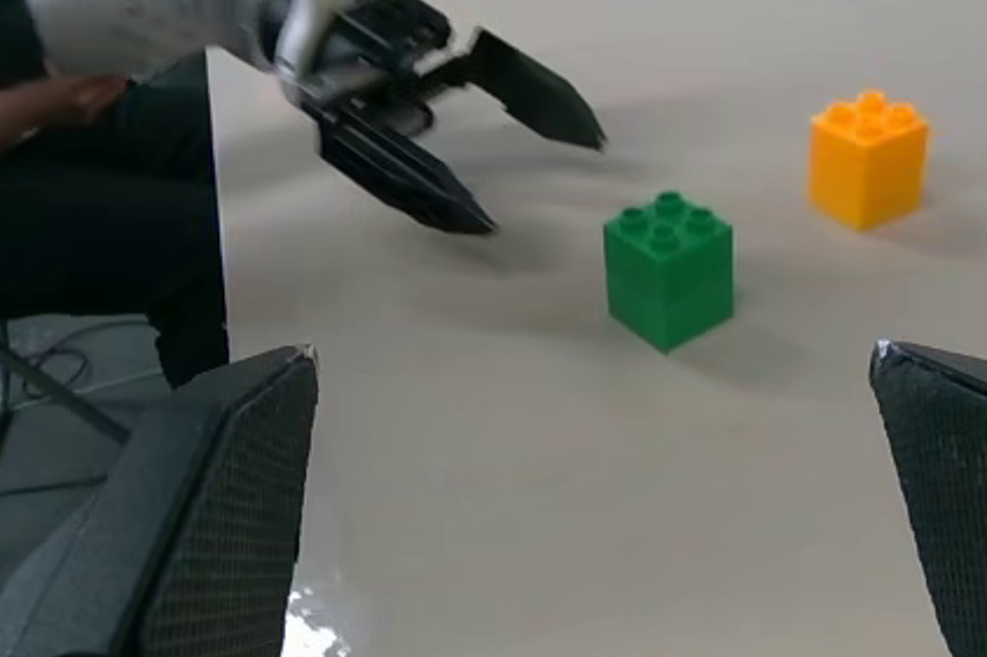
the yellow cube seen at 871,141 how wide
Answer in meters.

Maybe 0.04 m.

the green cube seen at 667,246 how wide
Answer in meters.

Maybe 0.04 m.

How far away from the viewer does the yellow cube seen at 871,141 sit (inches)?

About 13 in.

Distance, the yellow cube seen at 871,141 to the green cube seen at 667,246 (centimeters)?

About 10 cm, straight-line.

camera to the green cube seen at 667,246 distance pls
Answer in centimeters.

About 28 cm from the camera.

